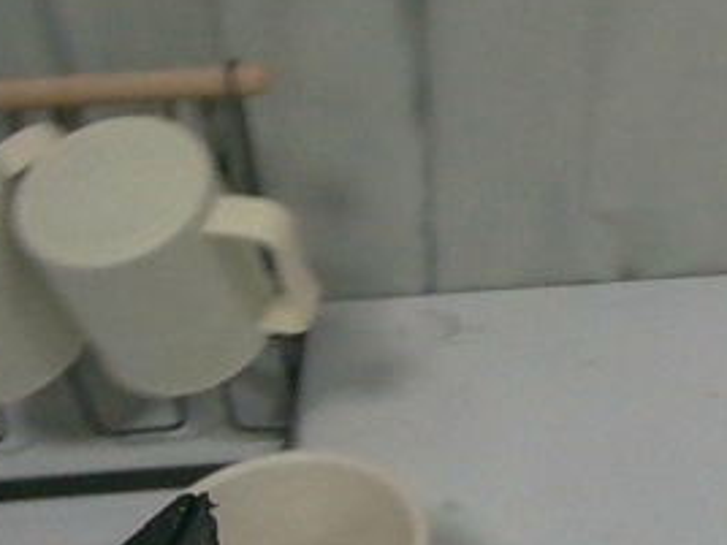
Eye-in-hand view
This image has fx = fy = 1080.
From the viewpoint of this photo, the spot at (576, 475) is 19 inches away.
The estimated depth of the spot at (722, 478) from the camera is 19 inches.
The picture puts the spot at (565, 131) at a depth of 22 inches.
Of the spot at (161, 427) and the spot at (80, 220), the more remote from the camera is the spot at (161, 427).
The spot at (408, 429) lies at roughly 21 inches from the camera.
The 3D distance between the spot at (565, 131) and the spot at (576, 475) comes to 7 inches.
The z-distance from the camera to the spot at (573, 131) is 22 inches.
